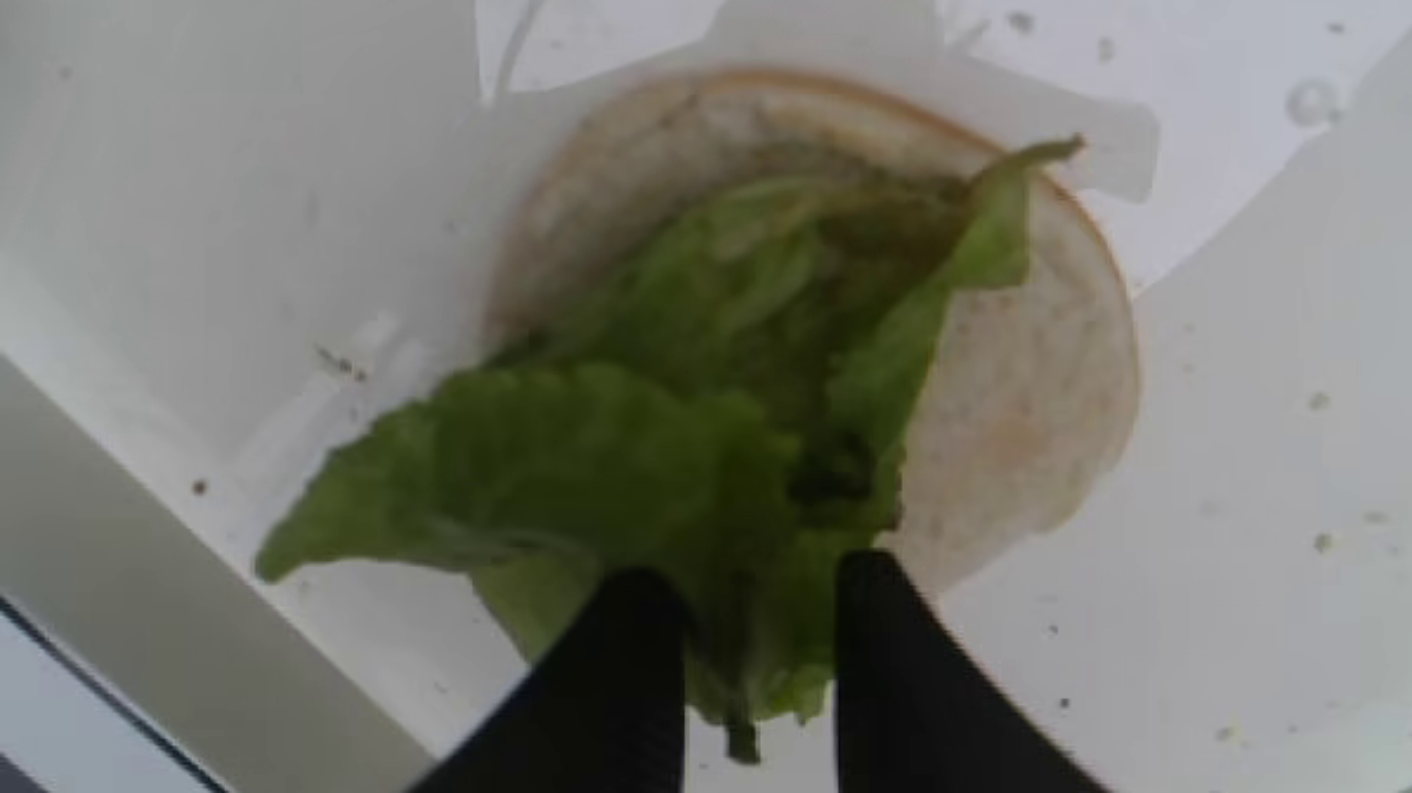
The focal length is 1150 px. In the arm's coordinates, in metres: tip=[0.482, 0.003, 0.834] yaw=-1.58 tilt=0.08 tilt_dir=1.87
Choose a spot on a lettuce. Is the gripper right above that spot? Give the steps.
Lettuce: at (688, 433)
Spot straight below the gripper: (787, 395)
Offset right in the picture ~ -0.007 m
Offset up in the picture ~ 0.024 m (measured parallel to the ground, though from here the point appears below the landing spot)
Picture right, in the arm's axes = (cos(yaw), sin(yaw)) = (cos(-1.58), sin(-1.58)) = (-0.009, -1.000)
Picture up, in the arm's axes = (-sin(yaw), cos(yaw)) = (1.000, -0.009)
Move = offset right * picture right + offset up * picture up = -0.007 * (-0.009, -1.000) + 0.024 * (1.000, -0.009) = (0.024, 0.007) m
Goal = tip + move = (0.482, 0.003) + (0.024, 0.007) = (0.506, 0.010) m
Length of the move = sqrt(0.024**2 + 0.007**2) = 0.025 m
Lined up (within 0.02 m)? 0.025 >= 0.02, so no
